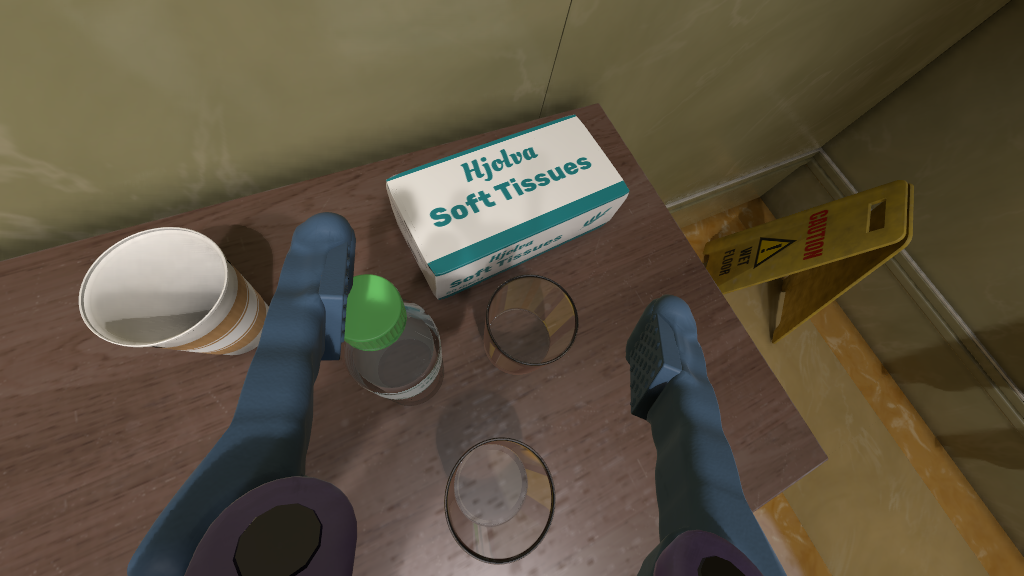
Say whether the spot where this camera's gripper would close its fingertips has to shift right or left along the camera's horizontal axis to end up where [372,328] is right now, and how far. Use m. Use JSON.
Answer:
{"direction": "left", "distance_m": 0.060}

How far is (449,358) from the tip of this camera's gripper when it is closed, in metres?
0.271

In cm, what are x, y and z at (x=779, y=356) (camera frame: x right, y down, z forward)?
(100.8, 25.8, 143.3)

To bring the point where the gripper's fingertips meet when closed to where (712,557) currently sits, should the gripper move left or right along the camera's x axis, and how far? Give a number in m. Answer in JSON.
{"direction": "right", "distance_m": 0.035}

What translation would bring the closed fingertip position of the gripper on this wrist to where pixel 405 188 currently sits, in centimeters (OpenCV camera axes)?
(-10.1, -9.7, 23.4)

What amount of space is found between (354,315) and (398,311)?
0.019m

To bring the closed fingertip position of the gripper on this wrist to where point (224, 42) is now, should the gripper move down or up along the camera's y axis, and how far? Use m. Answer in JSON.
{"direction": "up", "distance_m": 0.196}

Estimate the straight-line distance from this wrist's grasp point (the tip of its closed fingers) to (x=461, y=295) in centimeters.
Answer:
28.4

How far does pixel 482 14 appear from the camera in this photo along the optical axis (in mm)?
375

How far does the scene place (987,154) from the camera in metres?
1.059

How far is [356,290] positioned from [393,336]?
0.091 feet

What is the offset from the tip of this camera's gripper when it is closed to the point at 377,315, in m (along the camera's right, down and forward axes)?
(-0.058, 0.012, 0.037)

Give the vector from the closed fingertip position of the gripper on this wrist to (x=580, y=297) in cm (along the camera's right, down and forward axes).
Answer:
(8.1, 1.0, 29.8)

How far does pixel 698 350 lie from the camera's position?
119 millimetres

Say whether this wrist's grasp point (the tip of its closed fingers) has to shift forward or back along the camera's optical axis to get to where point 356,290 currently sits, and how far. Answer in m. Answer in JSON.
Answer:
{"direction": "forward", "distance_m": 0.040}

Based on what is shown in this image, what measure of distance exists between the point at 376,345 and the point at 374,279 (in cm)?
3.1

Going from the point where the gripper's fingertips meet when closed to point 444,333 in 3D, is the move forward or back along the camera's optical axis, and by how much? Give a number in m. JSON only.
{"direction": "forward", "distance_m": 0.262}

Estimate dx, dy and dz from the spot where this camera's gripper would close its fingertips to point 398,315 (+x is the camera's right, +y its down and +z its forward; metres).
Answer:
(-0.049, 0.012, 0.039)

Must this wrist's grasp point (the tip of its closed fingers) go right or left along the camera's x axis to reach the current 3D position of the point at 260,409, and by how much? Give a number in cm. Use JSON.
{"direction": "left", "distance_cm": 3.9}

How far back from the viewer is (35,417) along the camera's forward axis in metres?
0.323
